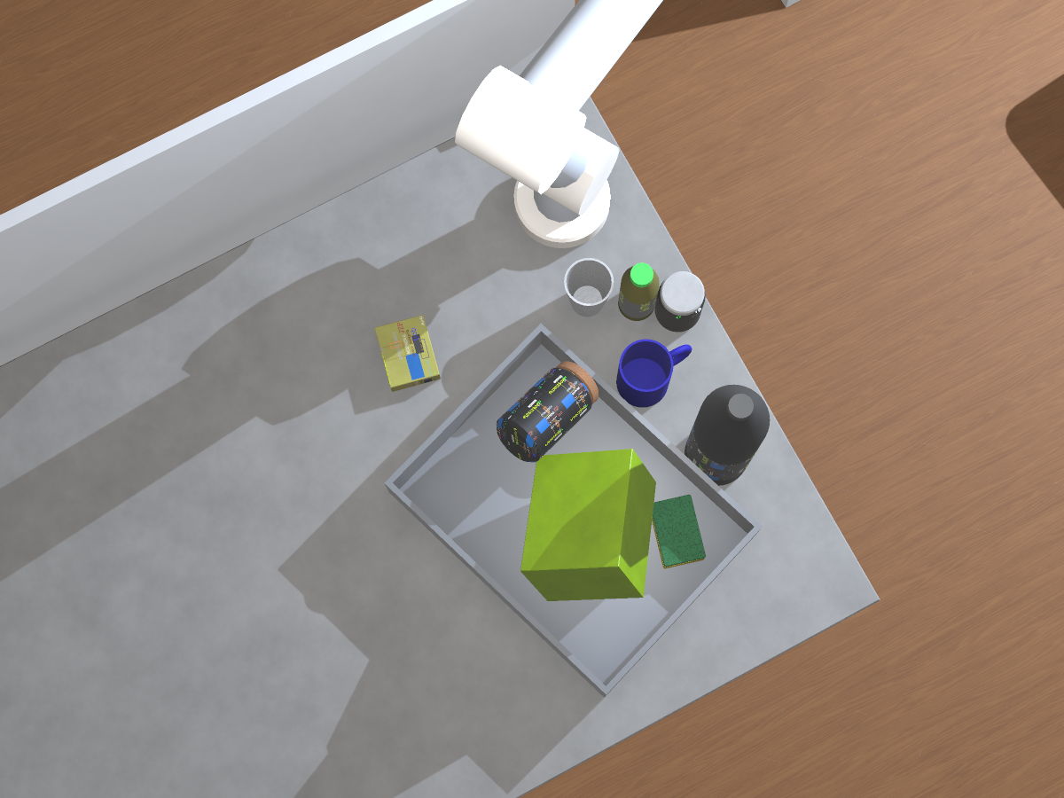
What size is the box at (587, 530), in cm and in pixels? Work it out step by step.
Physical size ≈ 19.2 cm
Endpoints: (580, 599), (596, 451)
Apparent size = sqrt((596 - 580)^2 + (599 - 451)^2) = 149 px
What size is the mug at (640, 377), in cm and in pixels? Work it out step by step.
Physical size ≈ 8.9 cm
Endpoints: (626, 401), (661, 344)
Apparent size = sqrt((661 - 626)^2 + (401 - 344)^2) = 67 px
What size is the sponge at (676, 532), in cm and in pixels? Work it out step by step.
Physical size ≈ 8.7 cm
Endpoints: (669, 499), (684, 563)
Apparent size = sqrt((684 - 669)^2 + (563 - 499)^2) = 66 px
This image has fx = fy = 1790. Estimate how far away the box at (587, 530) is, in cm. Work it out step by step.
Depth = focal length * physical size / apparent size = 1790 * 19.2 / 149 = 230.7 cm
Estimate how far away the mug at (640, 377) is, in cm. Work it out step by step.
Depth = focal length * physical size / apparent size = 1790 * 8.9 / 67 = 237.8 cm
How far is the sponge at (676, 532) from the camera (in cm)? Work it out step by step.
Depth = focal length * physical size / apparent size = 1790 * 8.7 / 66 = 236.0 cm
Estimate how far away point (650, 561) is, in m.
2.408
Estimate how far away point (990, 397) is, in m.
3.422
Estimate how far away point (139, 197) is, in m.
2.280
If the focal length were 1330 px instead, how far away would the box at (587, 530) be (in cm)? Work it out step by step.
Depth = focal length * physical size / apparent size = 1330 * 19.2 / 149 = 171.4 cm
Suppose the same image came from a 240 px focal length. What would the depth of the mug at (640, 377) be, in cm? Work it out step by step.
Depth = focal length * physical size / apparent size = 240 * 8.9 / 67 = 31.9 cm
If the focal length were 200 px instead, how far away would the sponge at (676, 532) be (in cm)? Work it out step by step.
Depth = focal length * physical size / apparent size = 200 * 8.7 / 66 = 26.4 cm
